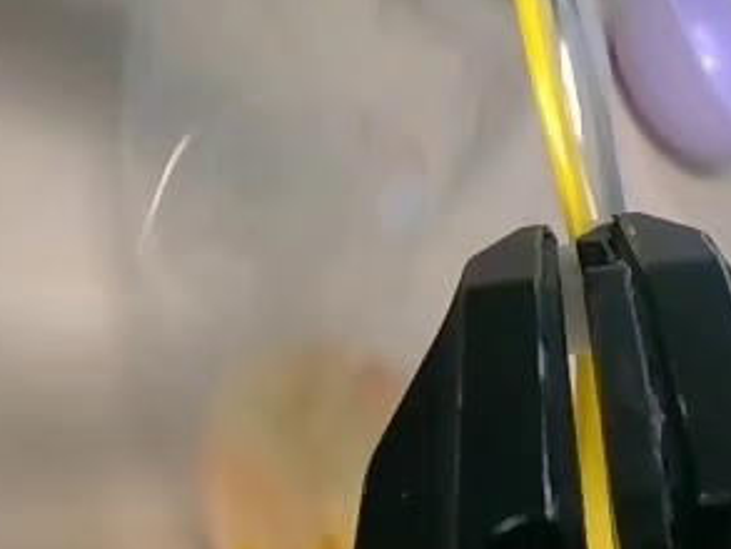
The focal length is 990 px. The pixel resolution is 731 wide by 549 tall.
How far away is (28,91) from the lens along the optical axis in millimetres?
227

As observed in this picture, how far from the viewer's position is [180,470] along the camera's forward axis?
8.69 inches

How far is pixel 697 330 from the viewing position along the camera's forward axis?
7.0cm

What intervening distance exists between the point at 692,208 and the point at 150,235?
0.31 m

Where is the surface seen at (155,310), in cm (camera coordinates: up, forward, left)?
(-0.8, 23.0, 4.6)

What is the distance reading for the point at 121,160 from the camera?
0.24m

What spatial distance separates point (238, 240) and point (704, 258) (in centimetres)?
18.5

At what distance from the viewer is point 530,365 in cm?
7.1

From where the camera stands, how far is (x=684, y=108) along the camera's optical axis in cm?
44.0

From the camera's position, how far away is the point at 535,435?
0.07 metres

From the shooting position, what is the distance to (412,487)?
0.219 ft

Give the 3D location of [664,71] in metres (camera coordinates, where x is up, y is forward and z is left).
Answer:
(0.094, 0.441, -0.140)

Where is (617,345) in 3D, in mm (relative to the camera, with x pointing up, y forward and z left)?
(-5, 74, -19)

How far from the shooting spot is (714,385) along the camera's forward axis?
6.6 cm
